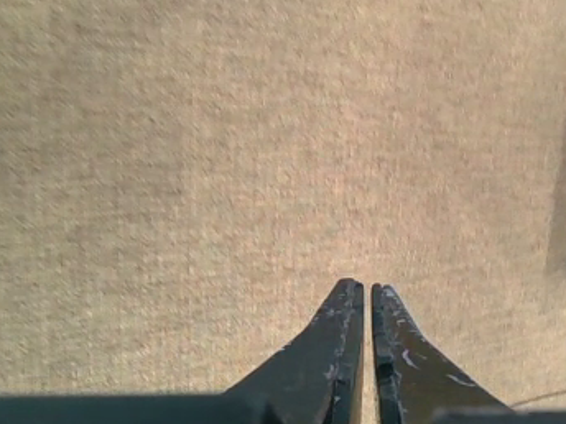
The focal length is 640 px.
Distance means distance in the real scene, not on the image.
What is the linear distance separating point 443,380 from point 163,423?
60 millimetres

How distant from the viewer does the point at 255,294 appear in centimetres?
24.7

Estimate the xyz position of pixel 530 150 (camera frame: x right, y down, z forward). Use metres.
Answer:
(0.118, -0.030, 0.293)

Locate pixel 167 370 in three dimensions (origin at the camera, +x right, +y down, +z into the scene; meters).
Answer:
(-0.041, 0.057, 0.239)

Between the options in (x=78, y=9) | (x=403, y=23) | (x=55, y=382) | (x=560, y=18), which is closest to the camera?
(x=78, y=9)

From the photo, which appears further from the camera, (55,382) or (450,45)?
(450,45)

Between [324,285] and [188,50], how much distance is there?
10.5 centimetres

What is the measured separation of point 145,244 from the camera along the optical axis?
8.81 inches

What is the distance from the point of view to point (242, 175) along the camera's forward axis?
0.232 meters

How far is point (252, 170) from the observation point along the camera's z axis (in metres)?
0.233

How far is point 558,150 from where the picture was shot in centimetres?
30.3

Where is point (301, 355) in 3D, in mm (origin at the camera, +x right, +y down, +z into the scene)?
(3, 22, 98)

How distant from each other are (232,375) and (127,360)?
0.136 feet

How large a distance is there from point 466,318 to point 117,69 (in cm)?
19.3

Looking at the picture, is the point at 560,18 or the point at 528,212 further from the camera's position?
the point at 528,212

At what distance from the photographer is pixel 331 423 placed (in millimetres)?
71

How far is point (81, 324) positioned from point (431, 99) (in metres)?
0.157

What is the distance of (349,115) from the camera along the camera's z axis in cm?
24.5

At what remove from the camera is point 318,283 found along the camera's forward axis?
10.17 inches

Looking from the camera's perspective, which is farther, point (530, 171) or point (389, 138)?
point (530, 171)

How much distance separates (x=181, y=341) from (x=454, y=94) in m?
0.147

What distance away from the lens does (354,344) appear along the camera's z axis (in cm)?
10.5

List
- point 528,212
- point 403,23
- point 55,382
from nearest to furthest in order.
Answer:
1. point 55,382
2. point 403,23
3. point 528,212
